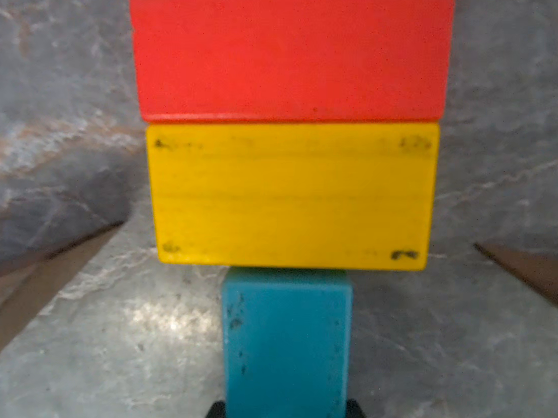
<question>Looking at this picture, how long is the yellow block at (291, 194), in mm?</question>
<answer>Around 58 millimetres.</answer>
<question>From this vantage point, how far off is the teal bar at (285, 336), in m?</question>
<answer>Around 0.075 metres.</answer>
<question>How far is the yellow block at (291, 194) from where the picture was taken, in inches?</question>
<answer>Around 2.8 inches.</answer>
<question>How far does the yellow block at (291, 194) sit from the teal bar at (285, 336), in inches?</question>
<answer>Around 1.2 inches.</answer>
